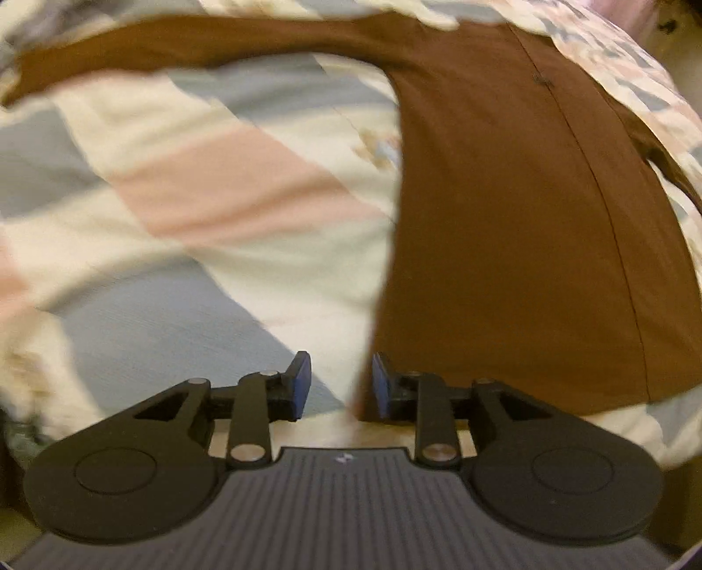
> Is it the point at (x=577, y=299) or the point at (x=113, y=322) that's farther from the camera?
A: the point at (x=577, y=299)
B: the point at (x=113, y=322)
A
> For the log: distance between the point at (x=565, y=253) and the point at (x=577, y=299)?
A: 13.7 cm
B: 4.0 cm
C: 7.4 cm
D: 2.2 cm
B
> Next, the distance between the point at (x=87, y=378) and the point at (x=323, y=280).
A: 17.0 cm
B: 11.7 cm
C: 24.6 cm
A
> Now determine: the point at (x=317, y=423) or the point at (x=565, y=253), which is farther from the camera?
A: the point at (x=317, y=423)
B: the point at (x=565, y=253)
B
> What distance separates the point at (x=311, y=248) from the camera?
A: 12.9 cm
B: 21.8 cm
B
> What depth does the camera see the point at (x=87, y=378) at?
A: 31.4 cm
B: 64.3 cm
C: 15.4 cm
C
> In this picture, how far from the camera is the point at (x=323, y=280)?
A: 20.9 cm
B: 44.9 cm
A
